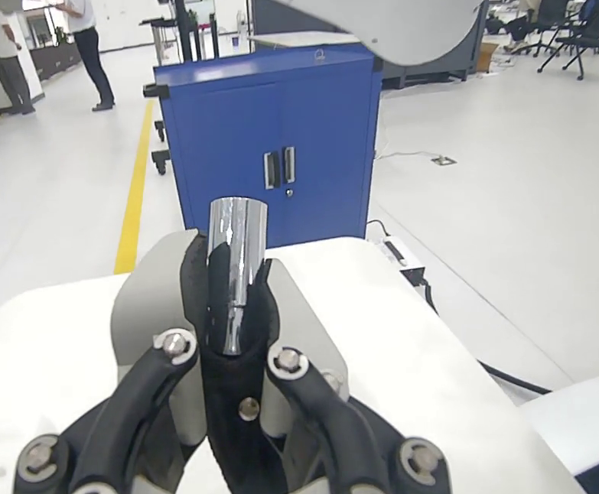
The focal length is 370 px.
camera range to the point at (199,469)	12 inches
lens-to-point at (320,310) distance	19 inches
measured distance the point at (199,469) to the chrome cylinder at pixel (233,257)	11 inches
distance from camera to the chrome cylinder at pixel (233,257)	4 inches
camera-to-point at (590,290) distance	57 inches
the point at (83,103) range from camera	194 inches
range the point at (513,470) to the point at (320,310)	10 inches
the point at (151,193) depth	88 inches
